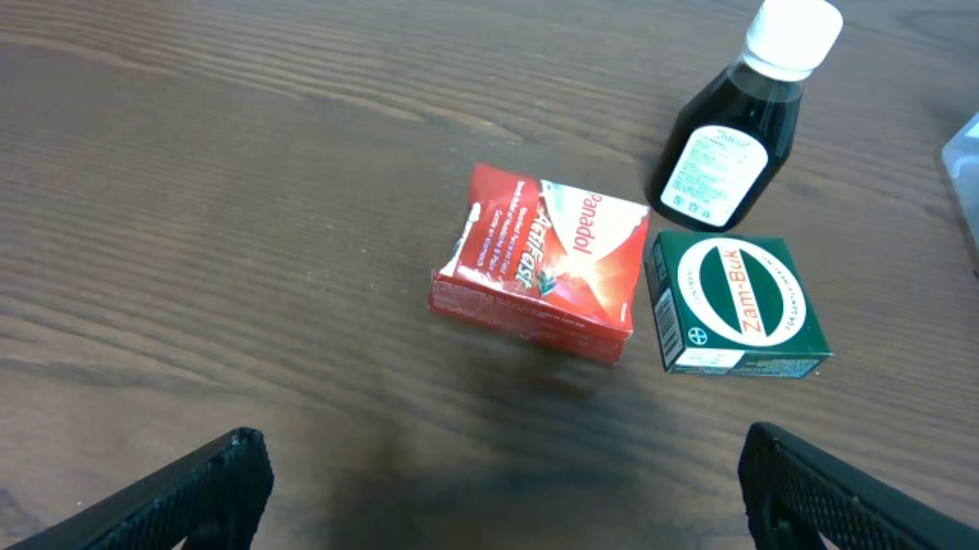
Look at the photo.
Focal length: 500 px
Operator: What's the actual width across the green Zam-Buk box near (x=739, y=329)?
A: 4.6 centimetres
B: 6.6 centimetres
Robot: B: 6.6 centimetres
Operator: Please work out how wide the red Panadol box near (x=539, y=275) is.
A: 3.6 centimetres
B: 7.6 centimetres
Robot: B: 7.6 centimetres
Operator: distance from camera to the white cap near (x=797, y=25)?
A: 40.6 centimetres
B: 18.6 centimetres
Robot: B: 18.6 centimetres
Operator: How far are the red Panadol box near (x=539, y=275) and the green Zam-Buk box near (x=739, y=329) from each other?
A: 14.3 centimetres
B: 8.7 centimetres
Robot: B: 8.7 centimetres
